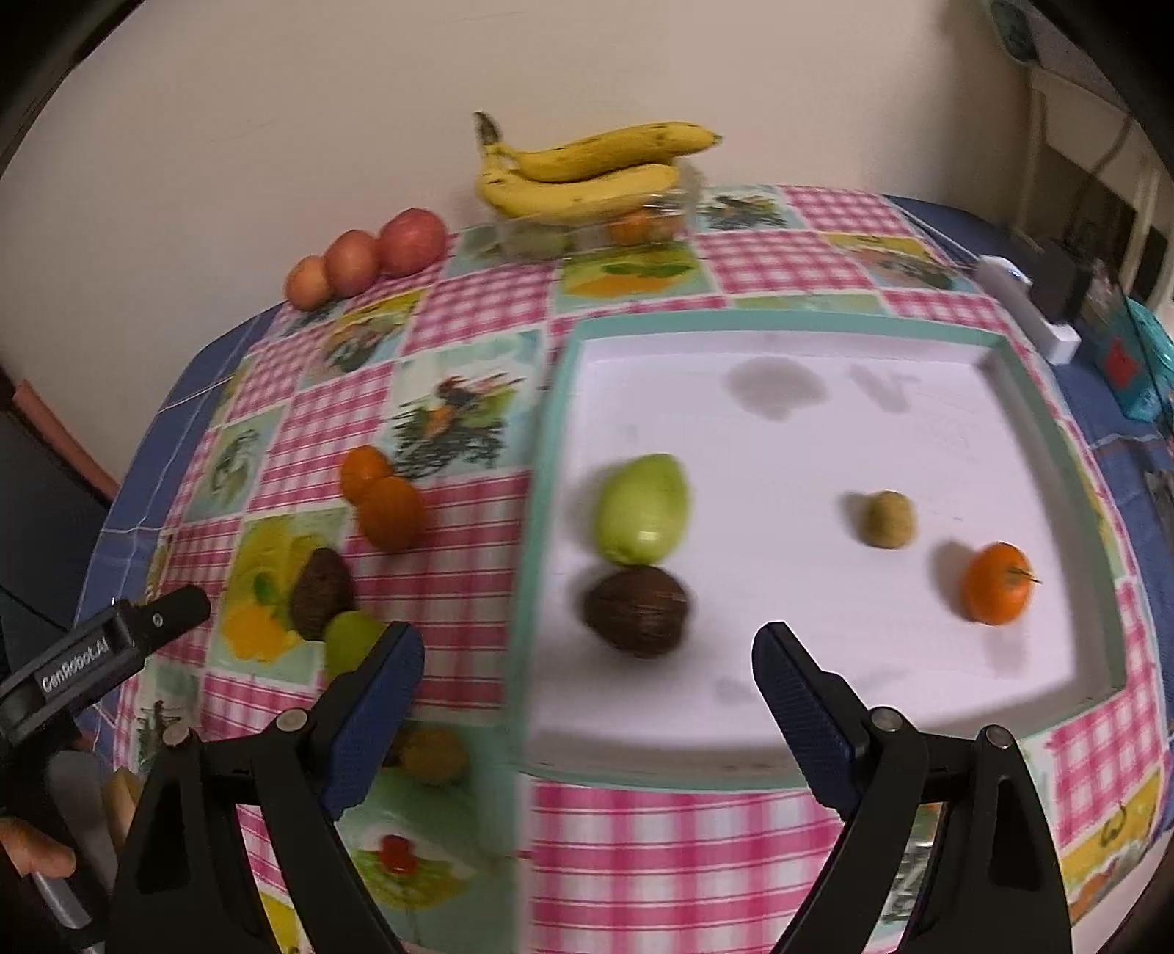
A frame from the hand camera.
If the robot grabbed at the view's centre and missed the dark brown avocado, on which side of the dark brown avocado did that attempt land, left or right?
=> right
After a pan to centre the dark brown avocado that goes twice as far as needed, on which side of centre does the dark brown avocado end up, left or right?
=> right
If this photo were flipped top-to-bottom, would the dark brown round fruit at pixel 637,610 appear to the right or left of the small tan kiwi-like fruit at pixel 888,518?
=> left
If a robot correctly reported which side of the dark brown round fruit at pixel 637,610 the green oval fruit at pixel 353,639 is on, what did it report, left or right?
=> left
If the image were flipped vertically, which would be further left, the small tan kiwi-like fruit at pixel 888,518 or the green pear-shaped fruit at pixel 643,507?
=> the green pear-shaped fruit
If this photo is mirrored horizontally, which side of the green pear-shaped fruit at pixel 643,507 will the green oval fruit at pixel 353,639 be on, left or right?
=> right
